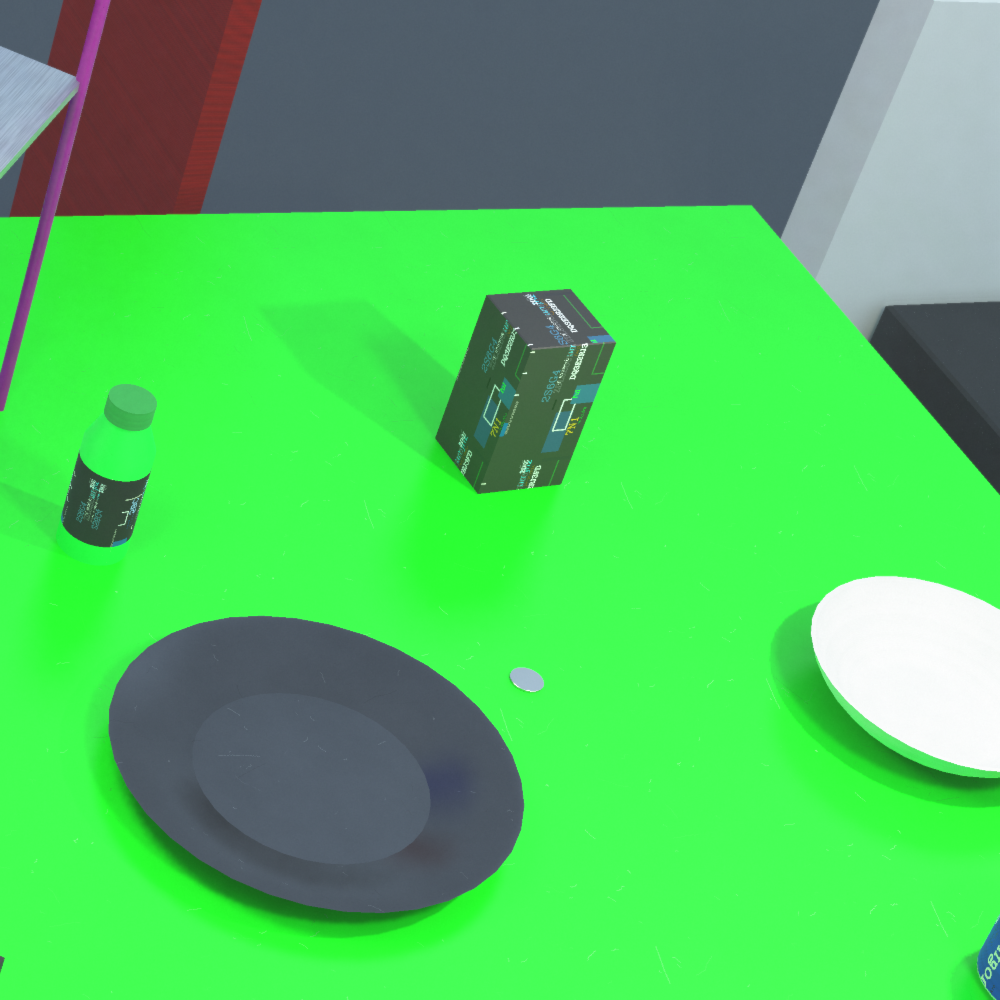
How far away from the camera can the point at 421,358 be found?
2283 mm

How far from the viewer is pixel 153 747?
185.2 centimetres

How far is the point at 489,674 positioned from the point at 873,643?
0.291m

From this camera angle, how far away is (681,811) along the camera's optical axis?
1968mm

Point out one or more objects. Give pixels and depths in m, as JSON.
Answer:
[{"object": "box", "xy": [524, 390], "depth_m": 2.124}, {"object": "plate", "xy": [316, 764], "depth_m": 1.895}]

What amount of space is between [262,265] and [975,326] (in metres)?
1.433

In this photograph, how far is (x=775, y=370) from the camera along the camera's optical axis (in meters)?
2.415

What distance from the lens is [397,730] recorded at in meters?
1.940

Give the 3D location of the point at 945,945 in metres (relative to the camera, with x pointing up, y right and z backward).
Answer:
(-0.270, 0.270, -1.943)

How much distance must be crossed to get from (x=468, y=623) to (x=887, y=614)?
0.997 feet

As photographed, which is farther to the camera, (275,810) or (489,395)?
(489,395)

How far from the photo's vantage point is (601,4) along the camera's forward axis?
442.4 cm

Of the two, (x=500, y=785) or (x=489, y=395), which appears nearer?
(x=500, y=785)

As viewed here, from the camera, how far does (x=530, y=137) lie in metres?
4.063

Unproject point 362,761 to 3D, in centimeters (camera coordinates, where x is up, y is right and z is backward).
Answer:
(-15.6, -8.2, -191.0)

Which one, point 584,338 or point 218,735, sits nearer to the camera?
point 218,735

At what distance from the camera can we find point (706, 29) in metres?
4.460

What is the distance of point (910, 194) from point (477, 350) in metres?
1.409
